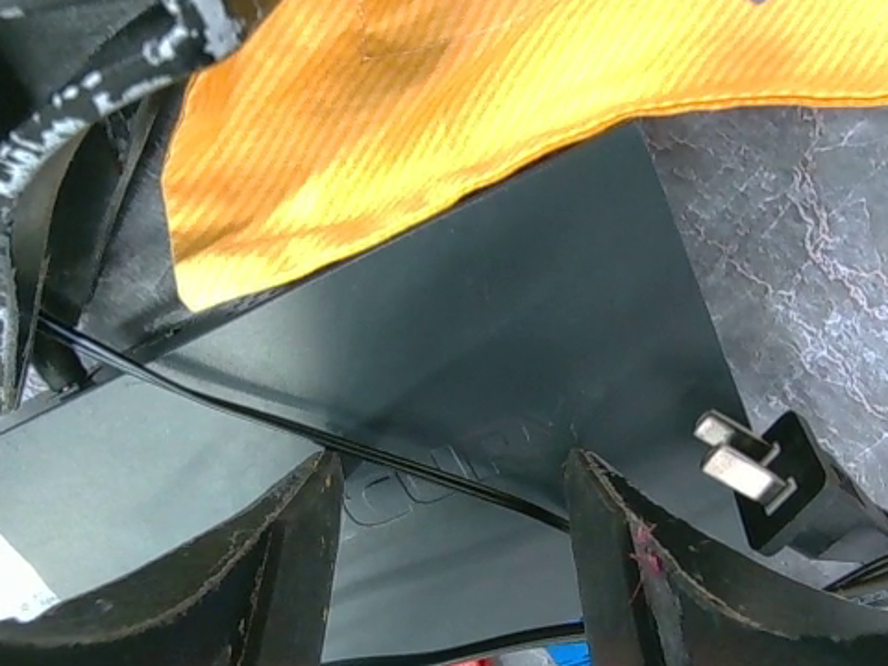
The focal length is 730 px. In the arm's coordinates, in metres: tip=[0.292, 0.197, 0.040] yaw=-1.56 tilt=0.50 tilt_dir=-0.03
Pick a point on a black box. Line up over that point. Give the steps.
Black box: at (485, 315)
Spot straight below the gripper: (453, 460)
Error right in the picture ≈ 0.007 m
Error up in the picture ≈ 0.032 m
Picture right, in the arm's axes = (cos(yaw), sin(yaw)) = (cos(-1.56), sin(-1.56)) = (0.011, -1.000)
Picture up, in the arm's axes = (-sin(yaw), cos(yaw)) = (1.000, 0.011)
Move = error right * picture right + error up * picture up = 0.007 * (0.011, -1.000) + 0.032 * (1.000, 0.011) = (0.032, -0.007) m
New position = tip + move = (0.292, 0.197) + (0.032, -0.007) = (0.324, 0.190) m
Distance to move = sqrt(0.032^2 + (-0.007)^2) = 0.033 m
Lined up before the move (within 0.02 m)? 0.033 >= 0.02, so no
